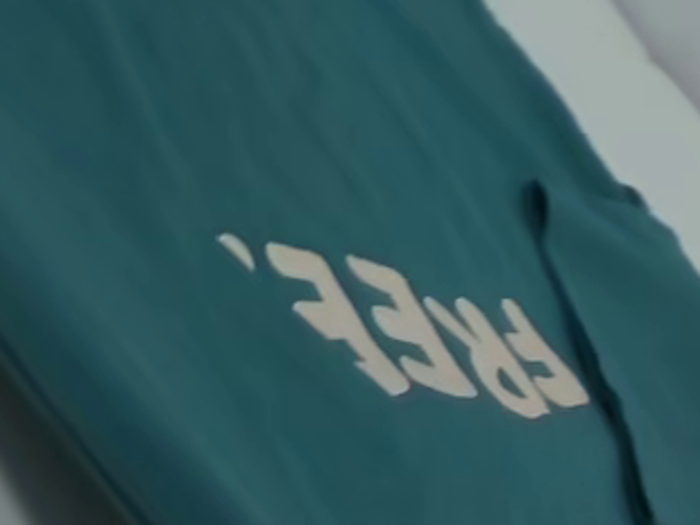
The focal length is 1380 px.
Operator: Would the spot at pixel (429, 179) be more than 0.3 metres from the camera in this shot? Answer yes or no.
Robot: yes
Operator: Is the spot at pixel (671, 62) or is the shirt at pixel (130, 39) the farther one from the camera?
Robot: The spot at pixel (671, 62) is further.
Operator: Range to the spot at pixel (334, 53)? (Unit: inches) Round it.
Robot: 21 inches from the camera.
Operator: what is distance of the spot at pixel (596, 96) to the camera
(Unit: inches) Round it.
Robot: 32 inches, roughly.
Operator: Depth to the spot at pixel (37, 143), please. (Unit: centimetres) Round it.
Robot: Maybe 34 centimetres.
